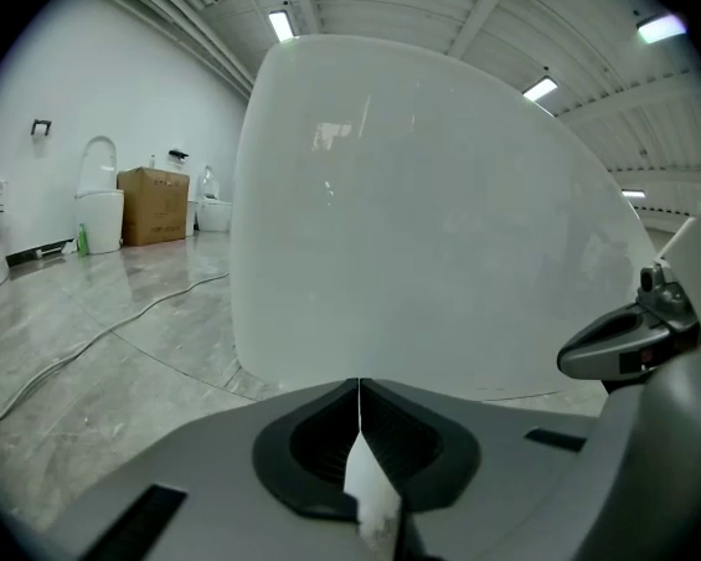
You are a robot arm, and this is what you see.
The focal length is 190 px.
Q: what depth is the point at (274,359) at
Tell me briefly.
A: I'd say 28 centimetres.
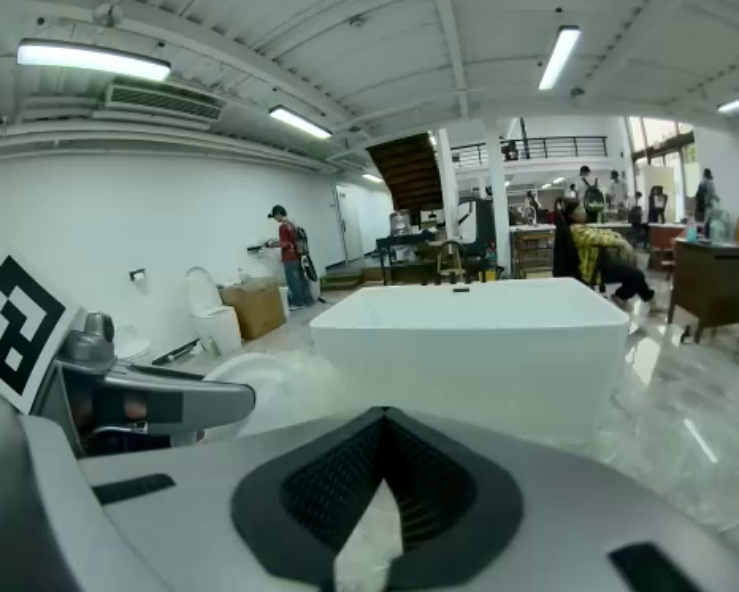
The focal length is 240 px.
Q: what depth is the point at (325,337) at
Tell me briefly.
A: I'd say 116 centimetres.
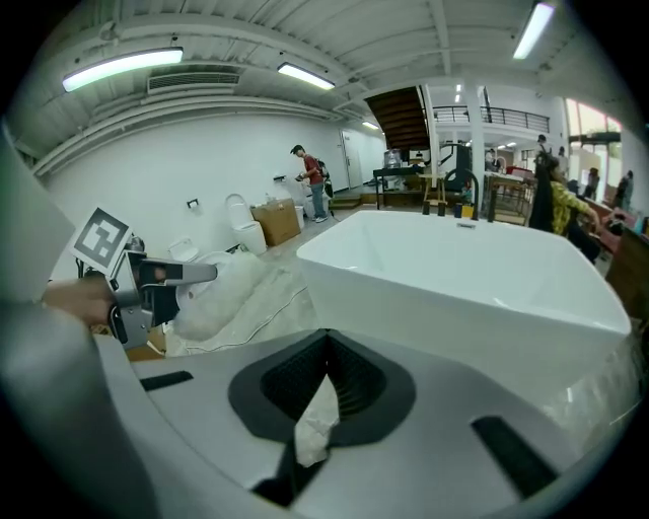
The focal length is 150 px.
Q: what depth is the point at (291,182) at
Tell me briefly.
A: I'd say 322 centimetres.
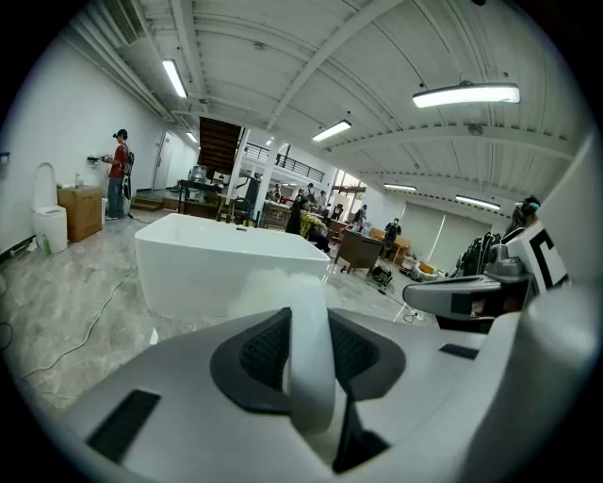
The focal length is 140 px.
Q: what depth is the tub near (226,268) at
Tell me briefly.
A: I'd say 83 centimetres.
